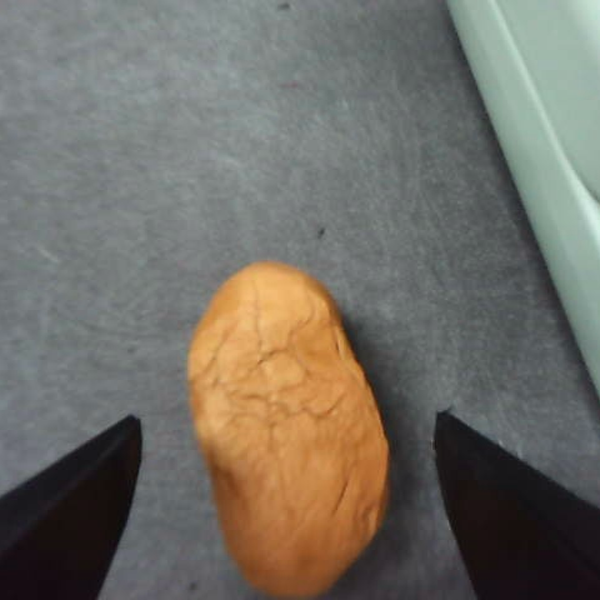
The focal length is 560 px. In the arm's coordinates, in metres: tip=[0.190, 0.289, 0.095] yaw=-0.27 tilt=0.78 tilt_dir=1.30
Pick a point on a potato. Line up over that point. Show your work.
Potato: at (288, 490)
Spot straight below the gripper: (289, 448)
Gap right in the image ≈ 0.000 m
Gap up in the image ≈ -0.010 m
Image right, in the arm's axes = (cos(yaw), sin(yaw)) = (cos(-0.27), sin(-0.27)) = (0.964, -0.267)
Image up, in the arm's axes = (-sin(yaw), cos(yaw)) = (0.267, 0.964)
Move = gap right * image right + gap up * image up = 0.000 * (0.964, -0.267) + (-0.010) * (0.267, 0.964) = (-0.003, -0.010) m
Target = tip + move = (0.190, 0.289) + (-0.003, -0.010) = (0.187, 0.279) m
Length of the move = sqrt((-0.003)^2 + (-0.010)^2) = 0.010 m
Lined up already (within 0.02 m)? 0.010 < 0.02, so yes
